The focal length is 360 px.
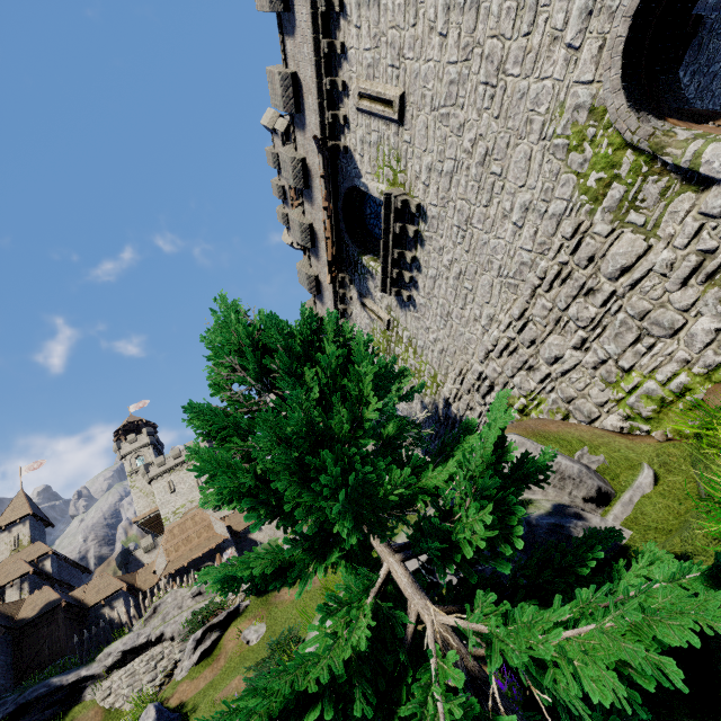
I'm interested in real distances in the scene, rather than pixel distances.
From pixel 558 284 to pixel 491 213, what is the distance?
8.86ft

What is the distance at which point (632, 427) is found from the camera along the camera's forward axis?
7988 millimetres

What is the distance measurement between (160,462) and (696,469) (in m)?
68.6

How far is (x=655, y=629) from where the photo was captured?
166cm

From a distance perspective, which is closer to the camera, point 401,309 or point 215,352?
point 215,352

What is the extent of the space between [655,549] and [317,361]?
3944 millimetres

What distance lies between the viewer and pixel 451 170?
10.4m

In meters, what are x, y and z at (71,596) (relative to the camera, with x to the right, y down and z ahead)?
(-25.29, 20.65, 31.55)

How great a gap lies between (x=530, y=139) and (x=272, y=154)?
27663 mm

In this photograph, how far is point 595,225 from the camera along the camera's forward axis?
7.75 metres

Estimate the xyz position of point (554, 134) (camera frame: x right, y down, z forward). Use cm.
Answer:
(417, -484, 773)

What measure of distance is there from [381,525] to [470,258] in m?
9.73

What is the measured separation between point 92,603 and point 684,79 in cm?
5293

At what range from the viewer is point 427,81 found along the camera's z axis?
9.77 meters

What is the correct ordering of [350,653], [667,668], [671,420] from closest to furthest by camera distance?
[667,668] → [350,653] → [671,420]

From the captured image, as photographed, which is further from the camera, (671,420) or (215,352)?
(671,420)

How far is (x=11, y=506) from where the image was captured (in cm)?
4256

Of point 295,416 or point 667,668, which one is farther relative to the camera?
point 295,416

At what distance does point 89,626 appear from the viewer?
2908cm

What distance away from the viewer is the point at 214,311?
20.0ft

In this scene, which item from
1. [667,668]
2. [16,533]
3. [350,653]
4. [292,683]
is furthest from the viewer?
[16,533]

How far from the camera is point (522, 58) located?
763 cm

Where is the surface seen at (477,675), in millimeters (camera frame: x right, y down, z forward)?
(927, 2504, 2867)
